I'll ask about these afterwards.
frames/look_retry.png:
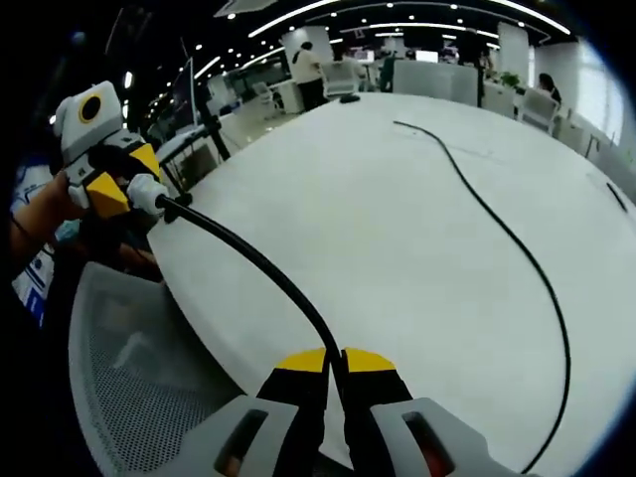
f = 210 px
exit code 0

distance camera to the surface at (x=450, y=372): 5.6 in
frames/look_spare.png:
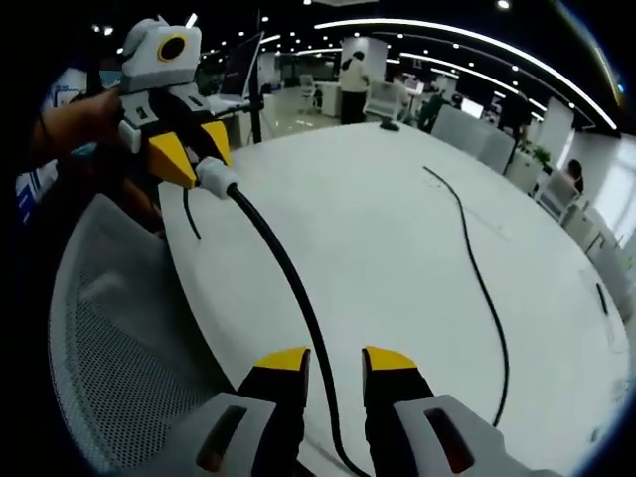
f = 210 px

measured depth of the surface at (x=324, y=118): 147.6 in
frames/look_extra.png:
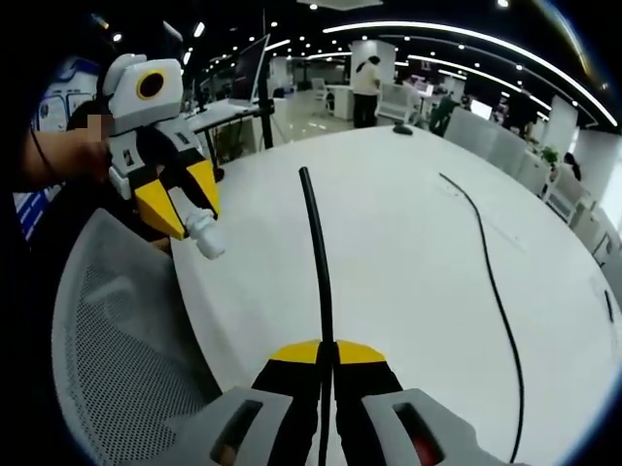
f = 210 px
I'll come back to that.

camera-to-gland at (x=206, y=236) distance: 4.6 in
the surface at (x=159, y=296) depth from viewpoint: 8.8 in
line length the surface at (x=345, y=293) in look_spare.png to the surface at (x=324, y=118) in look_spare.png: 173.6 in
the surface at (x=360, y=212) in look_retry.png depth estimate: 11.8 in
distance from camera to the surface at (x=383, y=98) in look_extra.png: 95.1 in
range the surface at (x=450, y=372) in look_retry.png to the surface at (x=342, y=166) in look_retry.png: 15.2 in
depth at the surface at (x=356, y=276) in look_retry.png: 9.3 in
